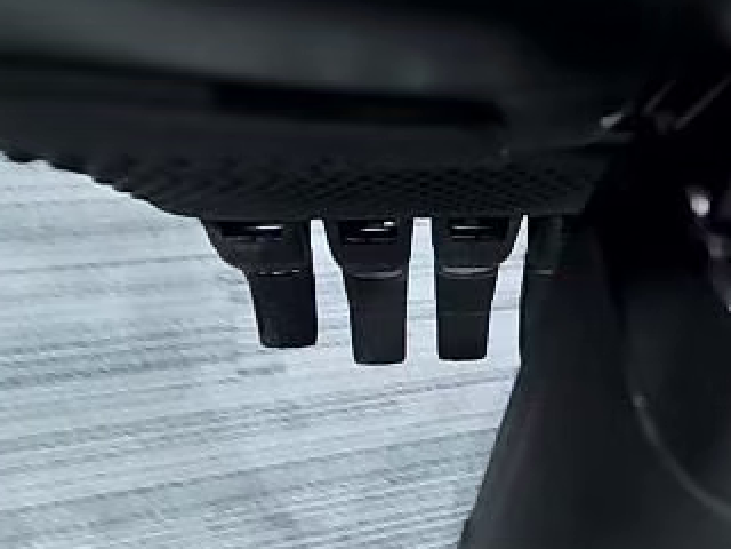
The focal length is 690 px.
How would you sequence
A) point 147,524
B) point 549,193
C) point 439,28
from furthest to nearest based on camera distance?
point 147,524
point 549,193
point 439,28

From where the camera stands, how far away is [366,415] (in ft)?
2.077

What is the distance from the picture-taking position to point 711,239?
6.2cm

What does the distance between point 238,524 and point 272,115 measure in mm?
608

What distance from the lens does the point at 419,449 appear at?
0.627 meters

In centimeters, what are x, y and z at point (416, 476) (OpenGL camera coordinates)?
(4.7, -18.3, -62.1)

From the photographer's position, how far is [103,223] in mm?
668

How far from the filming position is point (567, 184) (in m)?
0.079

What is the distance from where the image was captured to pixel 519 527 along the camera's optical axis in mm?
84

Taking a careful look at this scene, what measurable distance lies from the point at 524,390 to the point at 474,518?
25 mm

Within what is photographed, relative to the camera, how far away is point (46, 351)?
0.648 metres

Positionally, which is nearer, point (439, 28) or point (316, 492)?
point (439, 28)

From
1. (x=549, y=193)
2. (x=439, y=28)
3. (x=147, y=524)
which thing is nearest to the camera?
(x=439, y=28)

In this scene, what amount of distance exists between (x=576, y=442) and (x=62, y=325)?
646mm

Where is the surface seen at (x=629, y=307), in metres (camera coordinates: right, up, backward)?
(0.026, -0.003, -0.065)

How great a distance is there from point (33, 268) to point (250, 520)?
0.969 feet

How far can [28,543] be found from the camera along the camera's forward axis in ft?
2.039

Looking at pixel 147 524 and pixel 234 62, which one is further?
pixel 147 524

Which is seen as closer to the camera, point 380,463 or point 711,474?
point 711,474

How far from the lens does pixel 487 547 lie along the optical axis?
0.092 m

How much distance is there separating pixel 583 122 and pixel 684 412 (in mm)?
29

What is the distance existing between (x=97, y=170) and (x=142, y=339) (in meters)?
0.602

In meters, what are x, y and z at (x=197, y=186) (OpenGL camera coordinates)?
(-0.018, 0.010, -0.079)
